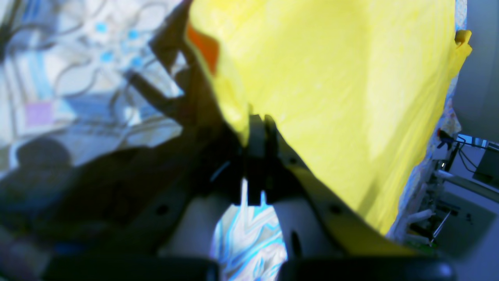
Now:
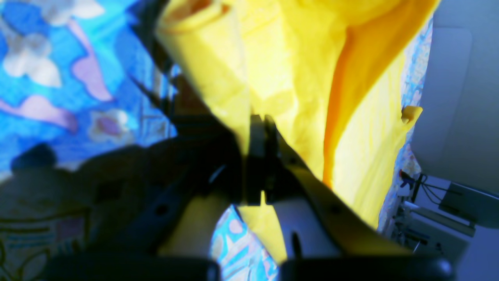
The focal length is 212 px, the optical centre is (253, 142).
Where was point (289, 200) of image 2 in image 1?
on the gripper
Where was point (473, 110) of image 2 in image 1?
out of view
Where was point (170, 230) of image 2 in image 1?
on the gripper
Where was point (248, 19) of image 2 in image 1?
out of view
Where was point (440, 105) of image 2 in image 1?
[491, 54]
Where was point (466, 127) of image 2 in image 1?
out of view
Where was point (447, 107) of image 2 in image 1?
out of view
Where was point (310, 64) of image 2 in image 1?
out of view
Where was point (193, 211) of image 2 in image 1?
on the gripper
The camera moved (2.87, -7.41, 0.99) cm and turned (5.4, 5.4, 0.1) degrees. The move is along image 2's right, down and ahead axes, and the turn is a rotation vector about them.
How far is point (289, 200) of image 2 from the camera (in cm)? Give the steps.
Match in image 1: it moves with the camera, so can't triangulate
Estimated depth ≈ 8.4 cm
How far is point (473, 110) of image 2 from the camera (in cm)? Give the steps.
Match in image 1: out of view, so can't triangulate
Estimated depth ≈ 58.9 cm
